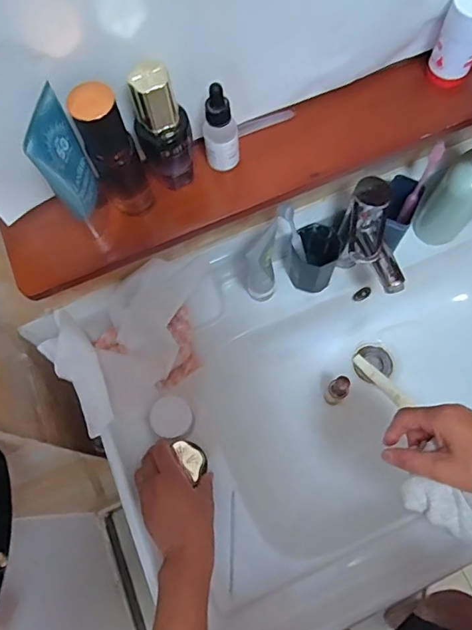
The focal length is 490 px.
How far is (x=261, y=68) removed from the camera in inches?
16.18

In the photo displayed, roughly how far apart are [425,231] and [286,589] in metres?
0.510

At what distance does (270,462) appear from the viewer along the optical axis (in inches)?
26.38

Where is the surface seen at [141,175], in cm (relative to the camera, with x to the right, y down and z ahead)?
(-7.8, -11.5, 40.7)

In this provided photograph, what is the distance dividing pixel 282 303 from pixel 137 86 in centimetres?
42.9

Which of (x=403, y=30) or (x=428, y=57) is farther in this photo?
(x=428, y=57)

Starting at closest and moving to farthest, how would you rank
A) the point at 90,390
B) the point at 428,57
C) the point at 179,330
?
the point at 428,57, the point at 90,390, the point at 179,330

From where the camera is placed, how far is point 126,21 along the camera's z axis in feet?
1.047

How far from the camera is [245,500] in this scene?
608 mm

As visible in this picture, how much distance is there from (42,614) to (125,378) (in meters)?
0.450

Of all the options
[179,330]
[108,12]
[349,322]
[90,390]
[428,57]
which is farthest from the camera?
[349,322]

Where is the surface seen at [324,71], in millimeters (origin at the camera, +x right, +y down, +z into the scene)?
(77, -212, 423)

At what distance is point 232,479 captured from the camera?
618 millimetres

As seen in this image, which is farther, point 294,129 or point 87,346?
point 87,346

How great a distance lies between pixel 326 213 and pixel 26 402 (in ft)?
1.460

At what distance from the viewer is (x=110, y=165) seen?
376mm

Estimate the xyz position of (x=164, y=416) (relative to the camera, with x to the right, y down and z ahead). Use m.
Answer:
(-0.089, 0.126, 0.618)

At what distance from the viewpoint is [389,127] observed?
1.543 feet

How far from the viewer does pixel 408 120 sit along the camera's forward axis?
471 mm

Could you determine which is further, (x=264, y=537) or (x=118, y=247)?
(x=264, y=537)

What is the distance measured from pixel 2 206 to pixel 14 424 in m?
0.241

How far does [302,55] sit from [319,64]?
0.017 metres

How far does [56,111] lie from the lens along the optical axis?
1.086 feet
